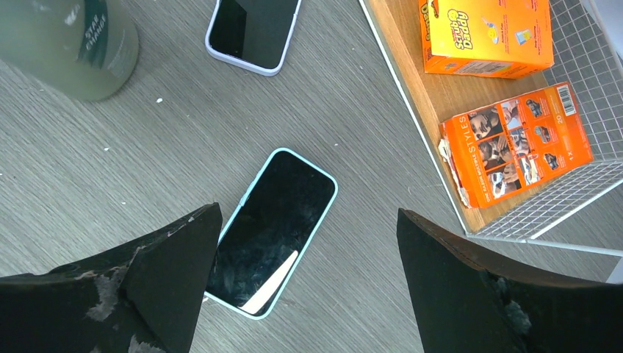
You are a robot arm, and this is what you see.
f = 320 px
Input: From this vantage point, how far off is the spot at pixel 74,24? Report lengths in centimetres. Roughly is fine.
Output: 18 cm
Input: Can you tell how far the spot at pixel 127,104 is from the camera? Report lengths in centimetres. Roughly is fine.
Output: 28 cm
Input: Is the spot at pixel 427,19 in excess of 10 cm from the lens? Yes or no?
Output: Yes
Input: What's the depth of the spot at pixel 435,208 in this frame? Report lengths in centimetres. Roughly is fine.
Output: 35 cm
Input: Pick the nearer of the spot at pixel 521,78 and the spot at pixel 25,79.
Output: The spot at pixel 25,79
